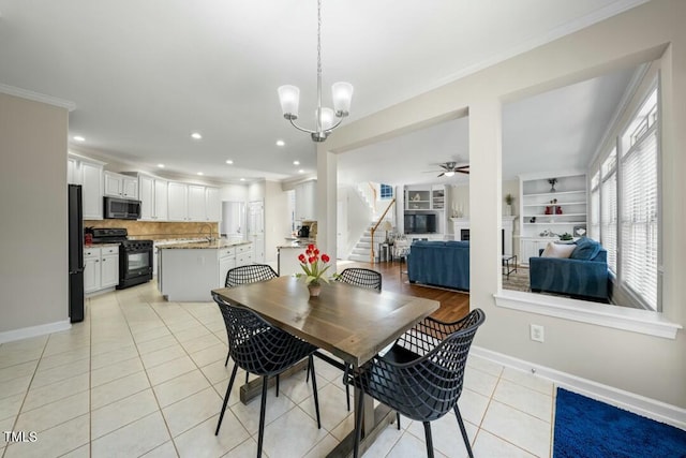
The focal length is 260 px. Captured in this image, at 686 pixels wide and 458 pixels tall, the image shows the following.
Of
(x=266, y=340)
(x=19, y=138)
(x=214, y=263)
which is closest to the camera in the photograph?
(x=266, y=340)

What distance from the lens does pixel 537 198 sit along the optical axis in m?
7.25

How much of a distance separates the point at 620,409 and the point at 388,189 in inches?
356

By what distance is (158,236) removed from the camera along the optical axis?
6.31 metres

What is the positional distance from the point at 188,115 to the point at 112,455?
11.1 feet

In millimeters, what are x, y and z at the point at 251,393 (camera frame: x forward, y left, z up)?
(1833, 642, -1149)

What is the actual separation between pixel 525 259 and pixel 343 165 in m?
5.83

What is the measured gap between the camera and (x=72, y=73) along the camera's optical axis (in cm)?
244

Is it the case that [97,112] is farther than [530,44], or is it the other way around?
[97,112]

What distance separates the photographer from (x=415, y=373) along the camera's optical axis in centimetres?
119

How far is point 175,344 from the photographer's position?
2.67 meters

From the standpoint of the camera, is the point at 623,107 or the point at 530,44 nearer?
the point at 530,44

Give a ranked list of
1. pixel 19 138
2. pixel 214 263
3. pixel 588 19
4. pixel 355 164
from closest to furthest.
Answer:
pixel 588 19, pixel 19 138, pixel 214 263, pixel 355 164

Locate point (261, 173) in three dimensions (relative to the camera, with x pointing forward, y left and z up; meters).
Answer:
(6.79, 2.13, 1.45)

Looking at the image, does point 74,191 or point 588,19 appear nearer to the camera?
point 588,19

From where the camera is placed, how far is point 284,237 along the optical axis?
790 centimetres

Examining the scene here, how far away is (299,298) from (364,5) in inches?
77.2

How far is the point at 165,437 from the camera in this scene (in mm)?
1522

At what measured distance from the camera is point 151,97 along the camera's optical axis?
2.88 meters

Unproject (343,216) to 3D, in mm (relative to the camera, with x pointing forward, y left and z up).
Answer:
(9539, -20, 469)

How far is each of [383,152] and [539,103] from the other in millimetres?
2583

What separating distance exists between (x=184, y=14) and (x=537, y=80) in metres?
2.56

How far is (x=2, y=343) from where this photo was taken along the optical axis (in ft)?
8.72
